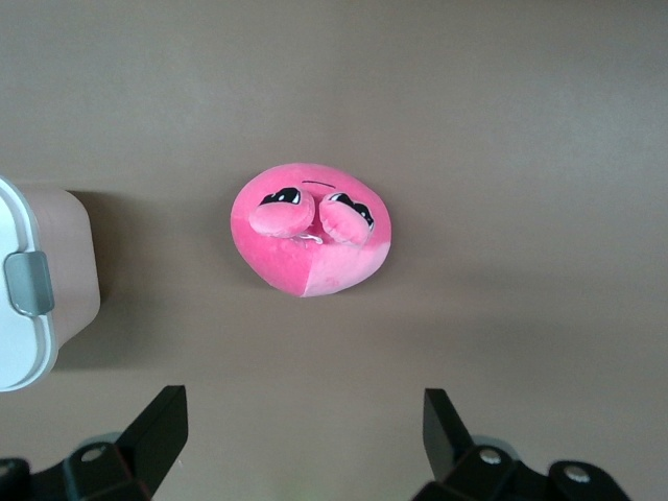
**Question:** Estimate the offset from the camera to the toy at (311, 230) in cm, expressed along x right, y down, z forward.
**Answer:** (-2.5, -2.2, 40.0)

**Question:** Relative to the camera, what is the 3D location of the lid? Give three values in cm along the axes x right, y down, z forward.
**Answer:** (-32.4, 10.0, 42.1)

